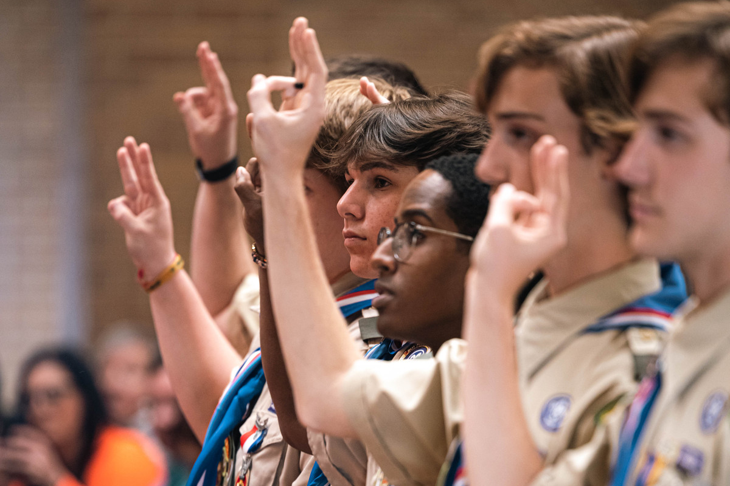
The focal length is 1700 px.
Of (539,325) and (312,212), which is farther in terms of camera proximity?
(312,212)

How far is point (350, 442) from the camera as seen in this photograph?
3.07 m

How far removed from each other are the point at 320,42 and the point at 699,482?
9.39 meters

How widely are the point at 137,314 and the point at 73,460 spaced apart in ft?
10.5

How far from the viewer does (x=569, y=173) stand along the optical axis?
85.7 inches

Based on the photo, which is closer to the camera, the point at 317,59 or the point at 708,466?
the point at 708,466

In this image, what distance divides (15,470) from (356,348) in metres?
4.72

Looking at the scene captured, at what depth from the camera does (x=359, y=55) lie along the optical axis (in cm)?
579

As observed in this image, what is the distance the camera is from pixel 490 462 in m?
2.02

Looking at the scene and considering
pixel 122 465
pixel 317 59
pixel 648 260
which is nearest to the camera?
pixel 648 260

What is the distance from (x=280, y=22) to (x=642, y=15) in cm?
228

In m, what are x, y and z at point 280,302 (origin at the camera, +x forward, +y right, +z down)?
(2.48, -0.12, 0.09)

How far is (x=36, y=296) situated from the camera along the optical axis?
11273 mm

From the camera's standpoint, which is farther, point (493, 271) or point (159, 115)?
point (159, 115)

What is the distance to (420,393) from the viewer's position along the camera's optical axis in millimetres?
2471

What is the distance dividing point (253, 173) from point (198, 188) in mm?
7150

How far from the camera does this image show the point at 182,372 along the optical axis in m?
4.48

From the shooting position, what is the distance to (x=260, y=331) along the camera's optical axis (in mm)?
3377

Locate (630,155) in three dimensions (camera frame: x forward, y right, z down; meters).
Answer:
(1.96, 0.31, -0.10)

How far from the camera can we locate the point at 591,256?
2.21 metres

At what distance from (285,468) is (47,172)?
8003 mm

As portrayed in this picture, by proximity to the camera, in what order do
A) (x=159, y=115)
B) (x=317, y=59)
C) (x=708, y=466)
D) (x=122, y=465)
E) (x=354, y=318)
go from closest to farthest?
(x=708, y=466), (x=317, y=59), (x=354, y=318), (x=122, y=465), (x=159, y=115)

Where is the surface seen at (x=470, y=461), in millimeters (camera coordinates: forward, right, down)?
(2055, 128, 265)
